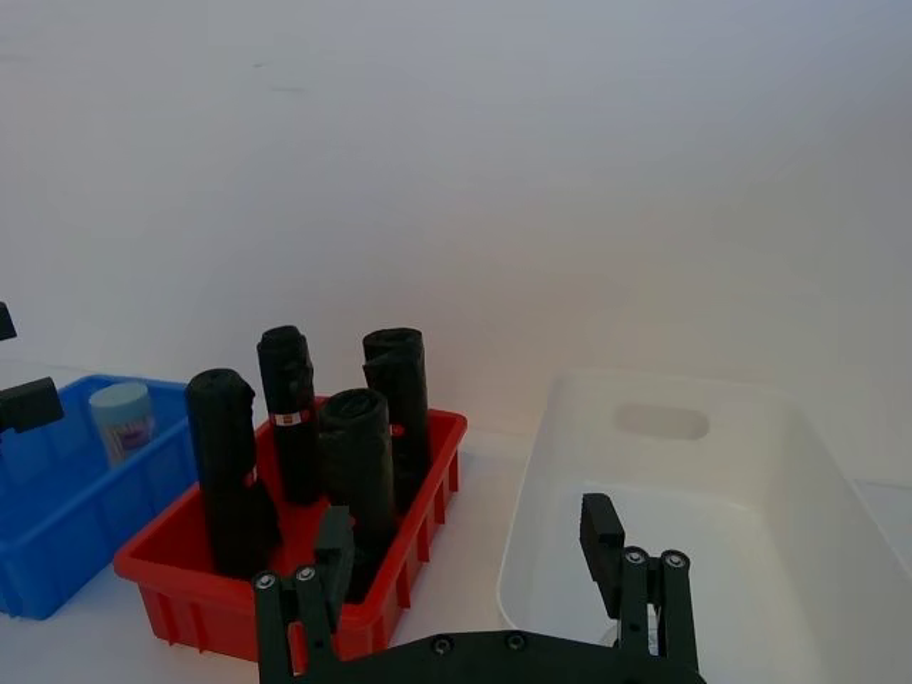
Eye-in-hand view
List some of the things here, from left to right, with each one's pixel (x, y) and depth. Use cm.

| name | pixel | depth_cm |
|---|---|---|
| blue plastic basket | [64, 512] | 39.4 |
| small container with lid | [123, 413] | 51.7 |
| red plastic basket | [187, 603] | 34.4 |
| black plastic bag roll | [240, 515] | 39.5 |
| black plastic bag roll | [287, 369] | 45.2 |
| black plastic bag roll | [354, 423] | 32.6 |
| black plastic bag roll | [394, 366] | 43.0 |
| white plastic bin | [794, 580] | 39.5 |

